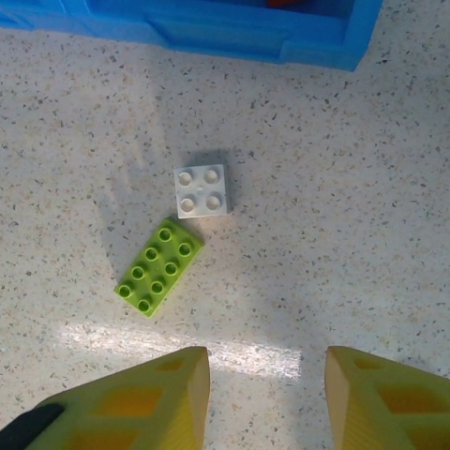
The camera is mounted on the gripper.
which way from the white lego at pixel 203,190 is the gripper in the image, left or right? right
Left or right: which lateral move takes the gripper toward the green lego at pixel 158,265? left
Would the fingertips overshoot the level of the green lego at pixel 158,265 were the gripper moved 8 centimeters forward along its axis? no
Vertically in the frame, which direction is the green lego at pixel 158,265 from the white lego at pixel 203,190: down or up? down
